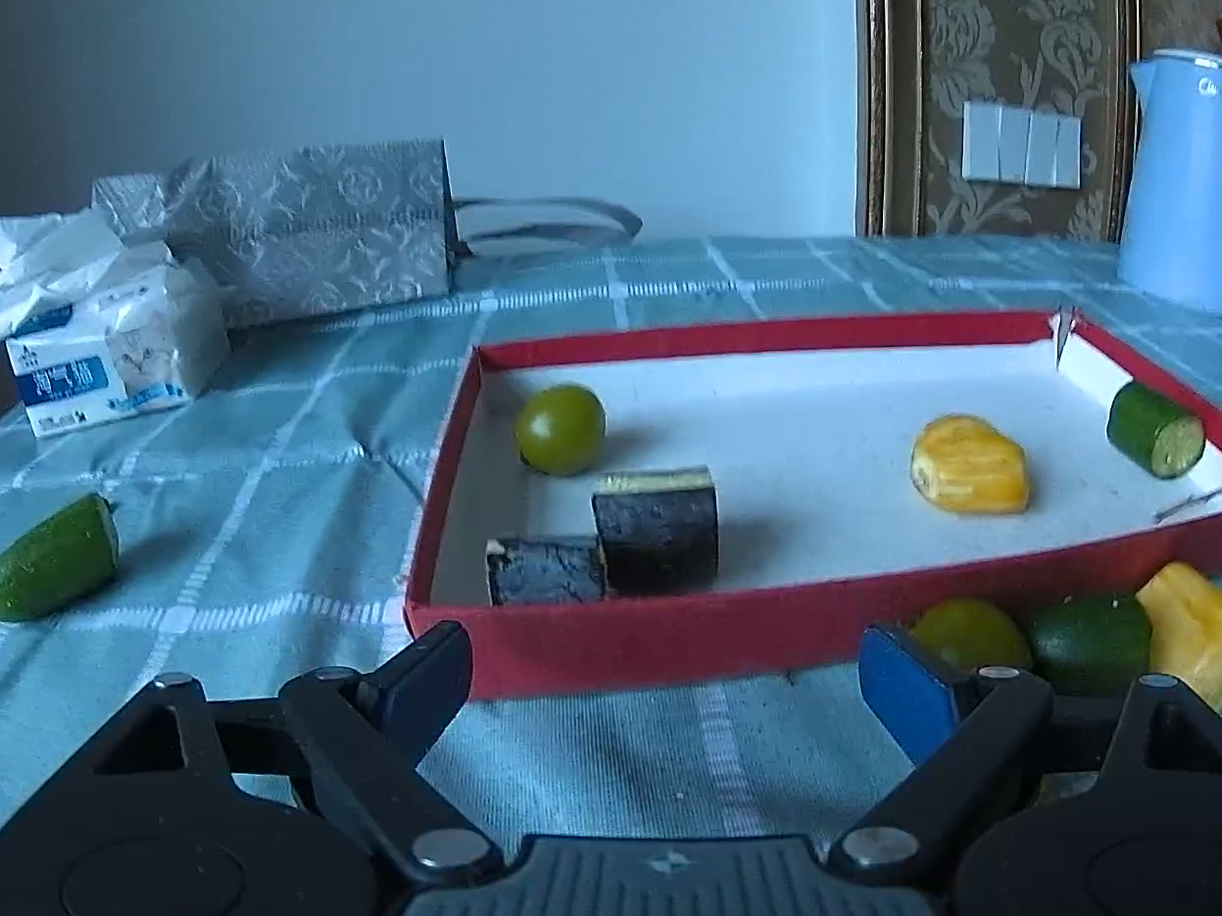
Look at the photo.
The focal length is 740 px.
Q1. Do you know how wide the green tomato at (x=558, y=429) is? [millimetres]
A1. 34 mm.

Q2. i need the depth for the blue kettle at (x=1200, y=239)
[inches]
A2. 19.6 in.

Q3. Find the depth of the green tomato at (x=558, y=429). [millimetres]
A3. 272 mm.

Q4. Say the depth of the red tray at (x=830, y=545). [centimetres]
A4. 24.3 cm.

